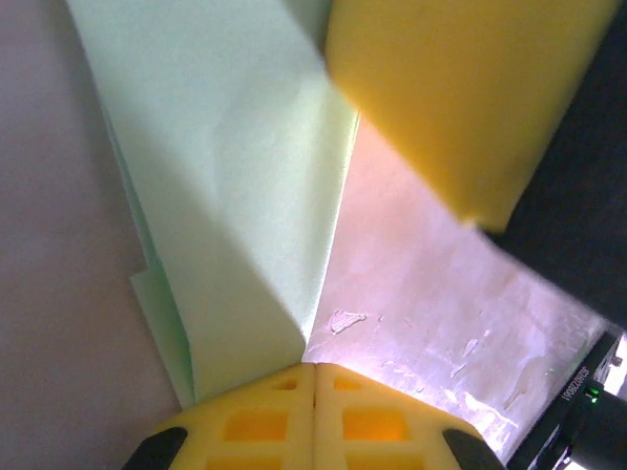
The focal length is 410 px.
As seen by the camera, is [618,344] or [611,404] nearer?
[611,404]

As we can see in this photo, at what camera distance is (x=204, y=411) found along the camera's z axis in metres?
0.069

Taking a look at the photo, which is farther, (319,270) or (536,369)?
(536,369)

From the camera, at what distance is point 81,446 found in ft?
0.202

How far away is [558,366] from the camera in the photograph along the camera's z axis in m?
0.278

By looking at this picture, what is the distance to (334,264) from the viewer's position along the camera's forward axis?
88mm

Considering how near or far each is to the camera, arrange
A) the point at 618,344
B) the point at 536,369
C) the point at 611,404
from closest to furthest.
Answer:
1. the point at 536,369
2. the point at 611,404
3. the point at 618,344

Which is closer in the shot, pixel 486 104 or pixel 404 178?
pixel 486 104

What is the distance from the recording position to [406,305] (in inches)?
4.48

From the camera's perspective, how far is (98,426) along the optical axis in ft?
0.205

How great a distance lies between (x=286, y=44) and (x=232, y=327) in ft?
0.156

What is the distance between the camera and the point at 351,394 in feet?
0.246

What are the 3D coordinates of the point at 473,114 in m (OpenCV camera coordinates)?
(0.018, -0.014, 0.047)

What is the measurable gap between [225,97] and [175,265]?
26mm

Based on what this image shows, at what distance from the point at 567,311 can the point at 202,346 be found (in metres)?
0.242

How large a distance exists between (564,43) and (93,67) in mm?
50

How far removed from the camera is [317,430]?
6.3 cm

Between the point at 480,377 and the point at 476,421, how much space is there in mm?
32

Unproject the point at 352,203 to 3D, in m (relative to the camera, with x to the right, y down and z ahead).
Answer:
(0.008, -0.007, 0.085)

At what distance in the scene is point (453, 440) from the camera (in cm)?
6.1

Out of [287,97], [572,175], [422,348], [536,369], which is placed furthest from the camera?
[536,369]

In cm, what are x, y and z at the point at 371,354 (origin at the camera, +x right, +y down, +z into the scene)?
(1.5, 3.1, 10.9)

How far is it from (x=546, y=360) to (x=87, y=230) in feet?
0.881
